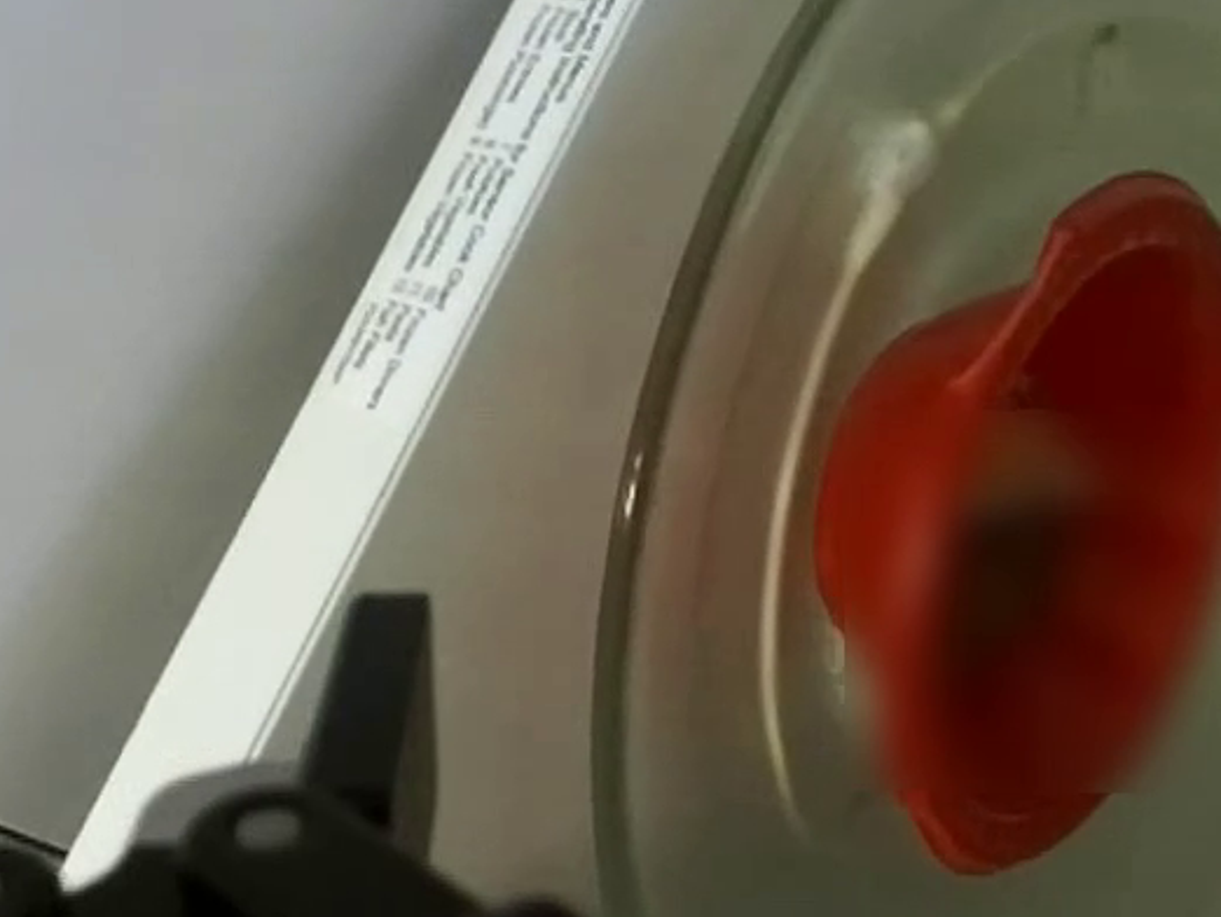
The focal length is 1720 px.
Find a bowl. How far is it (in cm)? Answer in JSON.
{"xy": [908, 433], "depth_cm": 32.2}
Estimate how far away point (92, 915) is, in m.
0.113
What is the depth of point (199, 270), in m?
0.334
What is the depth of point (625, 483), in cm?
32.4
